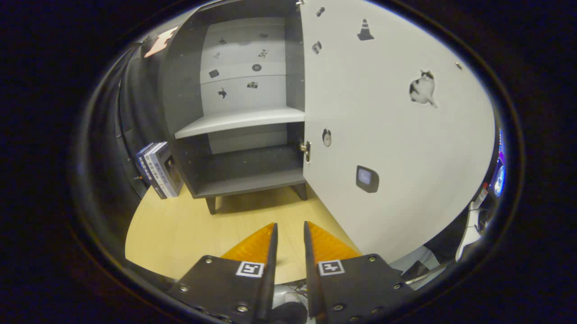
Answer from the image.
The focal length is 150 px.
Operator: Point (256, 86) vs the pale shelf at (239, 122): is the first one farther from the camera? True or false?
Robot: true
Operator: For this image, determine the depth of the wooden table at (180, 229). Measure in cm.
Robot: roughly 34.5 centimeters
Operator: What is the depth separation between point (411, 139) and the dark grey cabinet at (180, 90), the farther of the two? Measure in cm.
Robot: roughly 14.6 centimeters
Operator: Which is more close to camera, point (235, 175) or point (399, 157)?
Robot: point (399, 157)
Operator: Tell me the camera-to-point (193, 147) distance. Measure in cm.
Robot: roughly 37.7 centimeters
